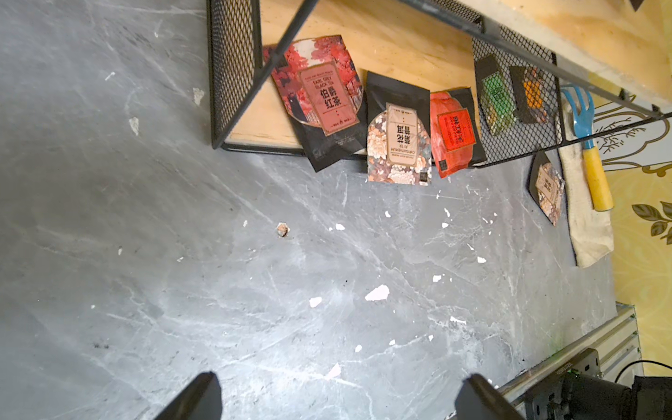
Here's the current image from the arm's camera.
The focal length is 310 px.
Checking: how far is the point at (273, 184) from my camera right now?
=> 0.234 m.
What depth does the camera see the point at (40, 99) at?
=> 0.167 m.
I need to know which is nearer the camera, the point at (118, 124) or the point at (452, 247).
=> The point at (118, 124).
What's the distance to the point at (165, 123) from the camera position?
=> 0.199 m.
